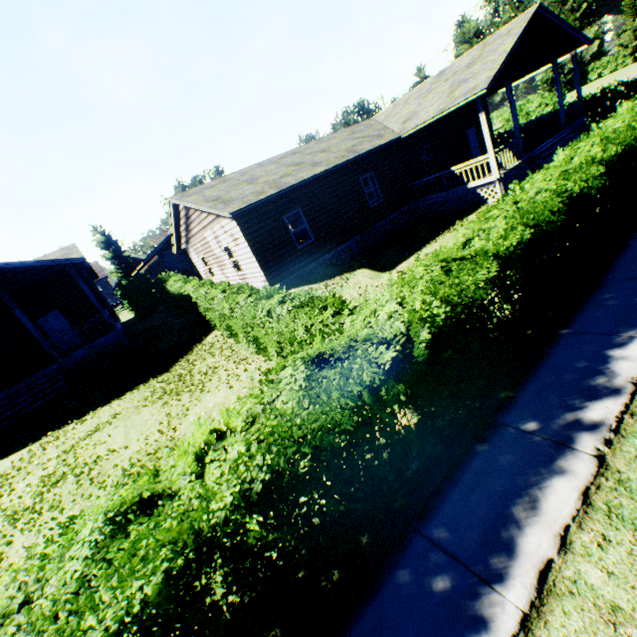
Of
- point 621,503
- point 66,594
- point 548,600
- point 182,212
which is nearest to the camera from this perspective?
point 66,594

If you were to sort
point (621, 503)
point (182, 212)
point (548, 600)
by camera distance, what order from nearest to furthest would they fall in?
point (548, 600) → point (621, 503) → point (182, 212)

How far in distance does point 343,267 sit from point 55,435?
475 inches

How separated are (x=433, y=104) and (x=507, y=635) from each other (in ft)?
61.0

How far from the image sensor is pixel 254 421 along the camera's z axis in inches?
137

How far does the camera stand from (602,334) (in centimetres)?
480

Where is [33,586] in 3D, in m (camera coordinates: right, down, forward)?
(-2.41, 2.27, 2.70)

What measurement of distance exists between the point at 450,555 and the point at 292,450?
75.5 inches

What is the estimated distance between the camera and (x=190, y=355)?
11664 millimetres

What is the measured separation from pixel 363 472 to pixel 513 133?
28263 millimetres

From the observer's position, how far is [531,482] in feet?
11.2

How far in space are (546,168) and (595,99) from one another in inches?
750

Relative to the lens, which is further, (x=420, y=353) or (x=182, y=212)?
(x=182, y=212)

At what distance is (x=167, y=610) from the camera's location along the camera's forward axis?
2.39m

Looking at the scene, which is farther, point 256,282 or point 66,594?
point 256,282

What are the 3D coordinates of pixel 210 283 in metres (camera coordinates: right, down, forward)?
(-4.65, -1.52, 13.73)

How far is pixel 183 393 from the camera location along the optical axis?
31.7 feet

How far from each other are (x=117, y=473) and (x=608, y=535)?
796cm

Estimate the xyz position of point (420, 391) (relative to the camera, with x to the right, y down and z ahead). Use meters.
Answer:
(1.33, 0.95, 4.16)

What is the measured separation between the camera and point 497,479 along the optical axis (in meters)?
3.61

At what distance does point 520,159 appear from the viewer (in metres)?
15.0

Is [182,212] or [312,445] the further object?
[182,212]

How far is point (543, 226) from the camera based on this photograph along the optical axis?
17.1 ft
